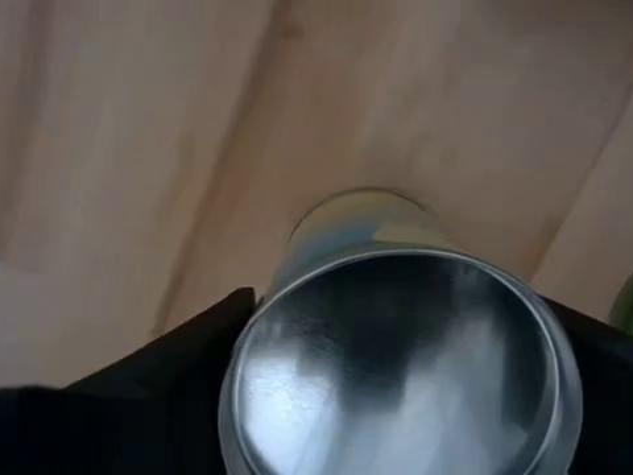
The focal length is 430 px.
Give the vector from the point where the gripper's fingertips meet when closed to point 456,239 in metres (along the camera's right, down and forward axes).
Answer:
(0.037, -0.019, 0.063)

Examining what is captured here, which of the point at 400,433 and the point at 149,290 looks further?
the point at 149,290

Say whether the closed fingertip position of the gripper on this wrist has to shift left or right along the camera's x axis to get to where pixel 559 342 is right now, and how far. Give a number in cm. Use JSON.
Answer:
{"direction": "right", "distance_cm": 2.6}

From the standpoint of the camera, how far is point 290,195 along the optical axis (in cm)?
17.0

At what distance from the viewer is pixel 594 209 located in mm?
166

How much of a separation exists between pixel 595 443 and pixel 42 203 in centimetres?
19.2

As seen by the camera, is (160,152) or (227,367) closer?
(227,367)

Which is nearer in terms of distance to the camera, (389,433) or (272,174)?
(389,433)

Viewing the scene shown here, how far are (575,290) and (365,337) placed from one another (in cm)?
14.3

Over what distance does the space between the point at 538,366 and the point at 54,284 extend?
0.180 meters

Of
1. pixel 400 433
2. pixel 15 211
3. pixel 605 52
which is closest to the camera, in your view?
pixel 400 433

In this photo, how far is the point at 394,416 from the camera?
76 millimetres

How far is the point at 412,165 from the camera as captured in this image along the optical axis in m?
0.166

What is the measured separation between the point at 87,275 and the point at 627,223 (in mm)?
223

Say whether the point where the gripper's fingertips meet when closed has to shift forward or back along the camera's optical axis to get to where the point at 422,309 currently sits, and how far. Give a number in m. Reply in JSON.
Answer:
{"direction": "back", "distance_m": 0.032}

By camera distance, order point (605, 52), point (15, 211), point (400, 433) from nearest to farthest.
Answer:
point (400, 433) < point (605, 52) < point (15, 211)

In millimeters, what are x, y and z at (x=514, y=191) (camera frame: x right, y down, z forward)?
(81, -18, 166)

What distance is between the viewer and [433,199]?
16.8cm

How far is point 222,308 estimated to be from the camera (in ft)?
0.312

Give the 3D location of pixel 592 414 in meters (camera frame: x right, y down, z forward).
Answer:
(0.051, 0.033, 0.073)

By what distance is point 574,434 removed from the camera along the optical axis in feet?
0.255

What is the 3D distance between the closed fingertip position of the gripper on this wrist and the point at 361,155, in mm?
78

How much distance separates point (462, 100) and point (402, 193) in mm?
42

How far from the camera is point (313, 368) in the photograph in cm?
7.7

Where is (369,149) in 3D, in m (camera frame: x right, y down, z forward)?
(0.021, -0.034, 0.165)

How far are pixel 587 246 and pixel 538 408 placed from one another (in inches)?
4.82

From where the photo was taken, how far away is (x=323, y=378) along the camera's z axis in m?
0.077
